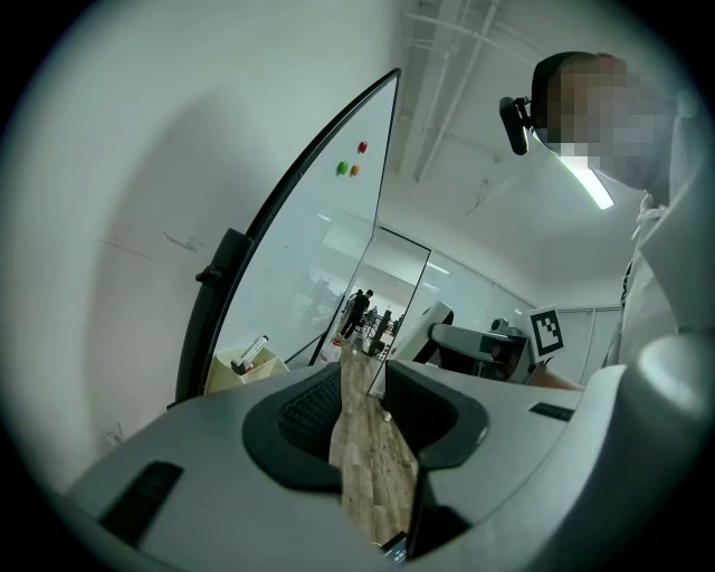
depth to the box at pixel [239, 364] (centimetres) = 17.6
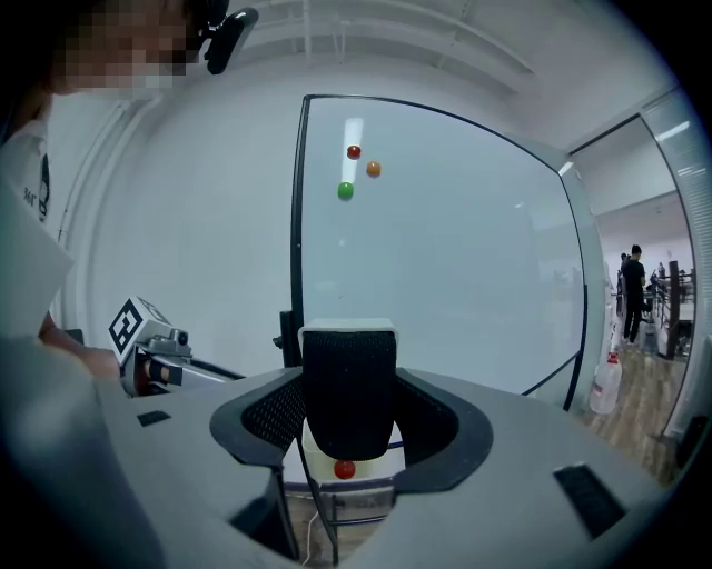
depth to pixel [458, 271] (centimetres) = 31.9
